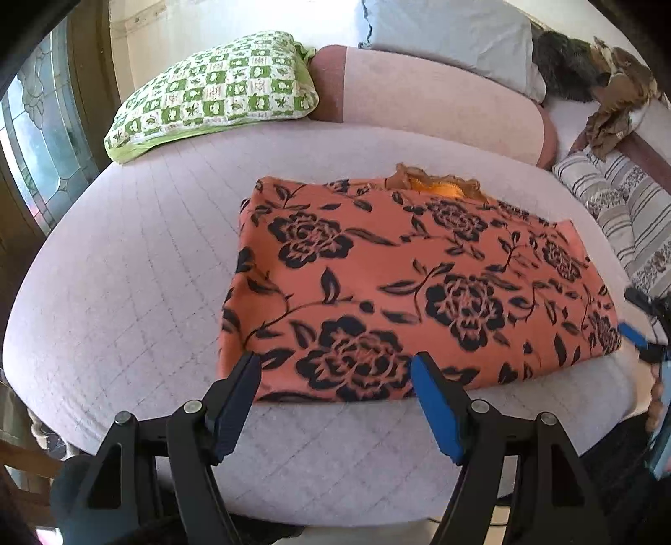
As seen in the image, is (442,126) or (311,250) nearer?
(311,250)

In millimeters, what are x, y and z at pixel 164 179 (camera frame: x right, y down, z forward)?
(-291, -184, 345)

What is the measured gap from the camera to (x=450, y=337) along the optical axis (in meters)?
0.18

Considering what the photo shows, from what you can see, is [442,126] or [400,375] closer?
[400,375]

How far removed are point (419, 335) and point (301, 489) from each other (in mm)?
134

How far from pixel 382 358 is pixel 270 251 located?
12.8 cm

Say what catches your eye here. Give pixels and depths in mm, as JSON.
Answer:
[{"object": "quilted bed", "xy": [126, 294], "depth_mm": 203}]

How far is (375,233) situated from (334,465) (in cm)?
19.7

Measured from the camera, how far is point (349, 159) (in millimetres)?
386

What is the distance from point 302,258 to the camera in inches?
8.54

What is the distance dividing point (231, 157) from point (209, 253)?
0.24 metres

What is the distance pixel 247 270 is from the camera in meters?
0.20

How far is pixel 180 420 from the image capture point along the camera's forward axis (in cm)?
6.4

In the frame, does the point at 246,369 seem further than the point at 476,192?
No

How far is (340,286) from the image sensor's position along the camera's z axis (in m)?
0.20

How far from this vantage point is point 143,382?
0.15 metres

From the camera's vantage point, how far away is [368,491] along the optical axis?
12.7cm

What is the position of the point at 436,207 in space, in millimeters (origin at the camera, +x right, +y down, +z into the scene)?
(123, -96, 282)
